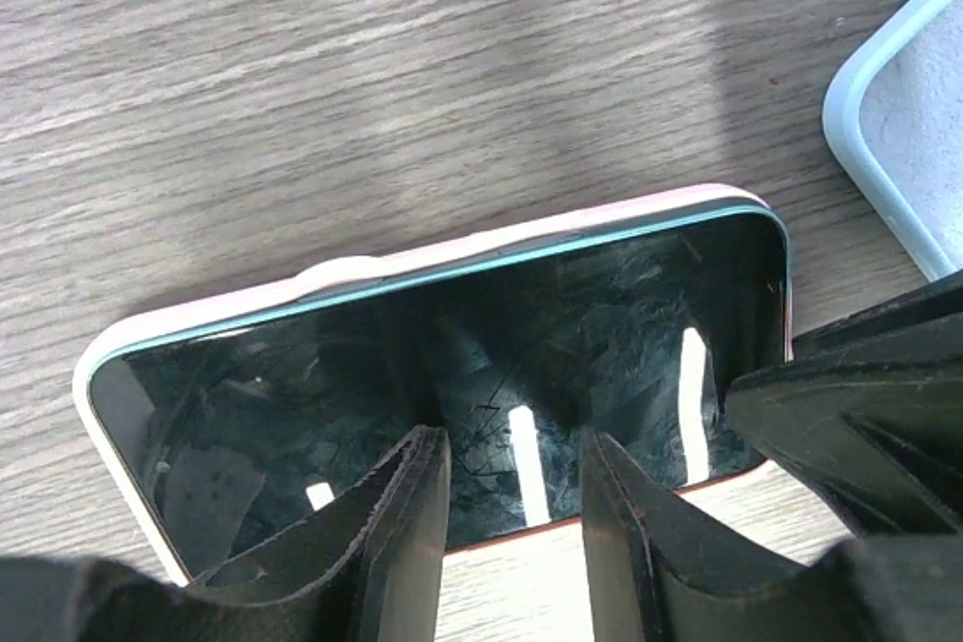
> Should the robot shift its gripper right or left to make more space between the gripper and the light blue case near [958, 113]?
Left.
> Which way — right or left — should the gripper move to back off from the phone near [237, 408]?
Right.
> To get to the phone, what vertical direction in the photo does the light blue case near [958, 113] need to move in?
Down.
